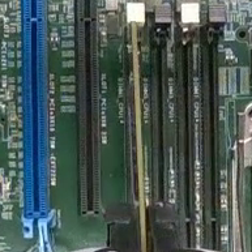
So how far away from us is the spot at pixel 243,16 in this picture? 20.8 centimeters
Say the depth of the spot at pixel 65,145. 21.0 centimeters
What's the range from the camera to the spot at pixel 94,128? 20.4 centimeters
